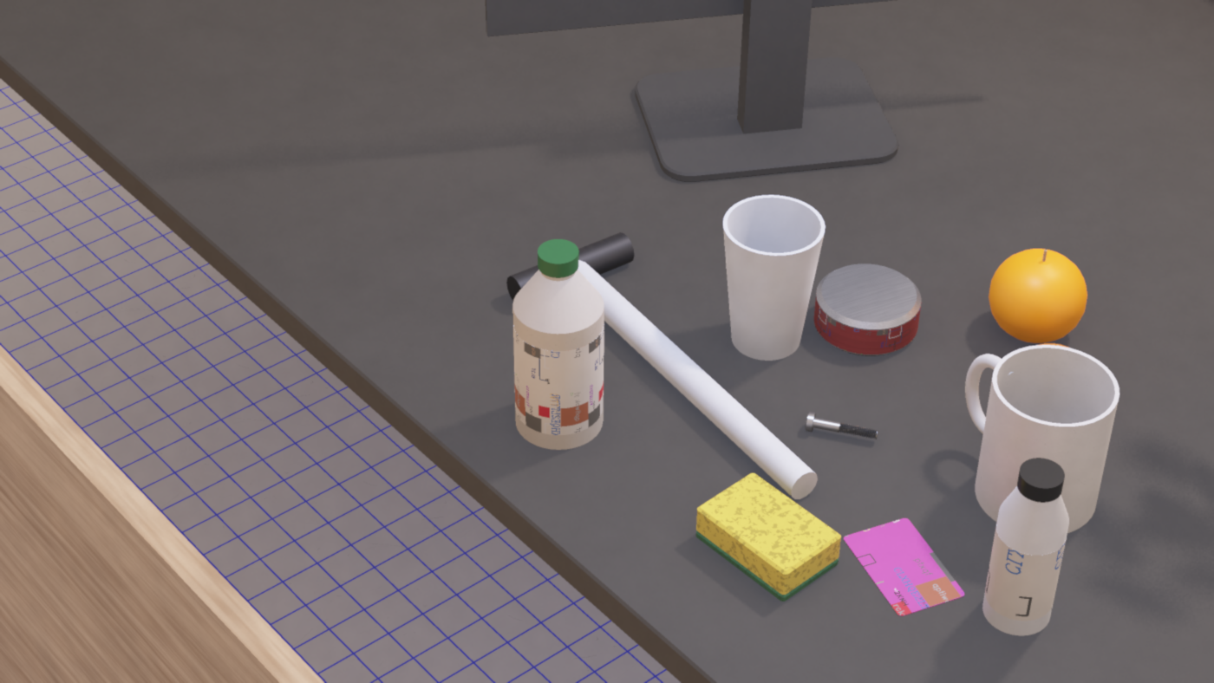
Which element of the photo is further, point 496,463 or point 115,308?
point 115,308

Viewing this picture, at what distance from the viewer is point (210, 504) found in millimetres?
2493

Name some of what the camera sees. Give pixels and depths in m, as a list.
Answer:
- cup (767, 277): 1.675 m
- bottle (558, 352): 1.594 m

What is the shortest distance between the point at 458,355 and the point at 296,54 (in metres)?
0.488

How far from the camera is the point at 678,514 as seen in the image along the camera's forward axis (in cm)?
160.2

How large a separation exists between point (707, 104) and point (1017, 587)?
68.2 cm

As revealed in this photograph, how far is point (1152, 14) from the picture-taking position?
7.094ft

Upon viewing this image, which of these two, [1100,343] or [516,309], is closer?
[516,309]

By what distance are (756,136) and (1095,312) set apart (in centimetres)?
36.1

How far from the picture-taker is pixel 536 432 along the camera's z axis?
1650 mm

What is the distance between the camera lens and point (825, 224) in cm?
188.4

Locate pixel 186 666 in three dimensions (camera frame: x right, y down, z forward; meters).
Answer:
(-0.268, 0.208, 1.384)

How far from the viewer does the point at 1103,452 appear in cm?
155.9

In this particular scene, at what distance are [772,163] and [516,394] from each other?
16.16 inches

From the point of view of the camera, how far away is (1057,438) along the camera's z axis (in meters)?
1.526

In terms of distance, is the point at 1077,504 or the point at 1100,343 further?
the point at 1100,343

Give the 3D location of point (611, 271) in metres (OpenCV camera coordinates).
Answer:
(0.004, -0.059, 1.828)

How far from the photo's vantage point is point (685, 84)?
203.6 cm
